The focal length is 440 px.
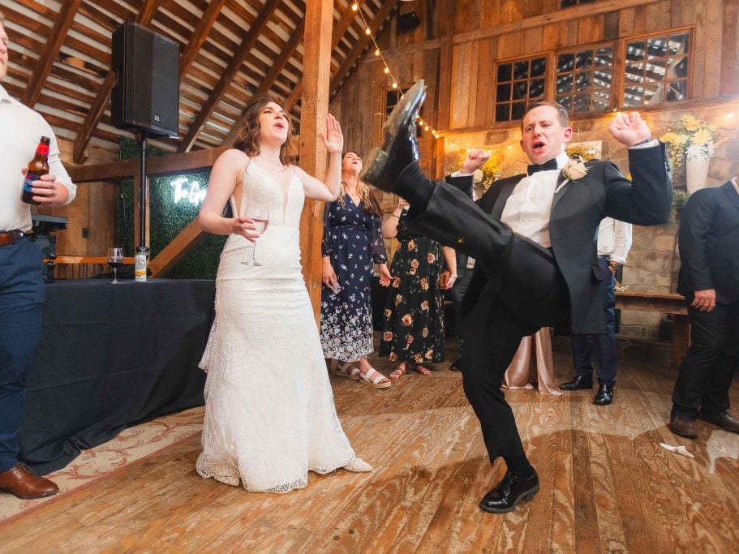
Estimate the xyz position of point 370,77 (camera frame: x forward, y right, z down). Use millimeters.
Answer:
(7875, 8, -3560)

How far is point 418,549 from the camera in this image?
140 centimetres

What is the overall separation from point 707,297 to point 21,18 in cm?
653

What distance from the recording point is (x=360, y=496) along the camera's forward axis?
1.70 metres

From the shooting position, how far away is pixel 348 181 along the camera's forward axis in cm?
338

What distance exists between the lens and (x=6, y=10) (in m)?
4.38

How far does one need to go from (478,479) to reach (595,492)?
46 centimetres

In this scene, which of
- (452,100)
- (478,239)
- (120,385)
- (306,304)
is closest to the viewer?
(478,239)

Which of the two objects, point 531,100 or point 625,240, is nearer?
point 625,240

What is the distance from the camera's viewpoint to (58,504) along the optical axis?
5.19 ft

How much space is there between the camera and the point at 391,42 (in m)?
7.74

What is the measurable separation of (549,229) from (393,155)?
25.1 inches

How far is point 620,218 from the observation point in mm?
1516

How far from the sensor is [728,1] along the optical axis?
5553 mm

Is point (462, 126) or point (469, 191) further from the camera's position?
point (462, 126)

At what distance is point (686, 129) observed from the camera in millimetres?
5526

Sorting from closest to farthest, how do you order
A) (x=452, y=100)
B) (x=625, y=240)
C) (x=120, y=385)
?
1. (x=120, y=385)
2. (x=625, y=240)
3. (x=452, y=100)

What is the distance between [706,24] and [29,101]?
8.34 meters

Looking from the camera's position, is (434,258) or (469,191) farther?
(434,258)

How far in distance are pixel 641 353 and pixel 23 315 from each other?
578 centimetres

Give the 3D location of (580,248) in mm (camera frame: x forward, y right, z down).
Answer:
(1534, 722, -97)

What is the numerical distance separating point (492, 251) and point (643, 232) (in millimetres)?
5276

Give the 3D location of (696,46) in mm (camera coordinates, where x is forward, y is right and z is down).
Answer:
(5705, 4130, -2915)
